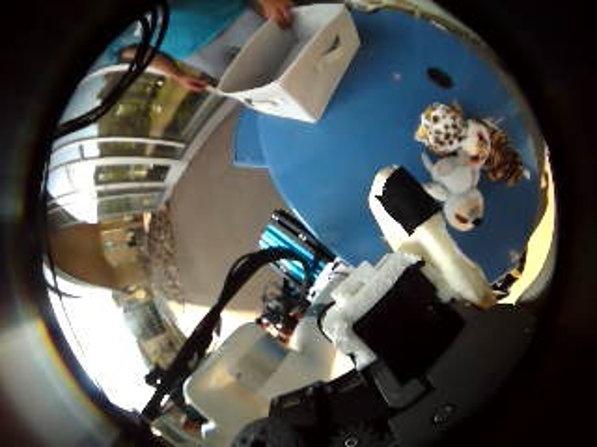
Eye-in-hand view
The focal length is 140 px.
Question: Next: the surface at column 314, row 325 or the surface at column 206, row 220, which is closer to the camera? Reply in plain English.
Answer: The surface at column 314, row 325, by the look of it.

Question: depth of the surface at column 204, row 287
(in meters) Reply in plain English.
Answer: Somewhere near 2.438 metres.

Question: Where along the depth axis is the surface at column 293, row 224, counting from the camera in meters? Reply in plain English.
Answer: 0.417 metres from the camera.

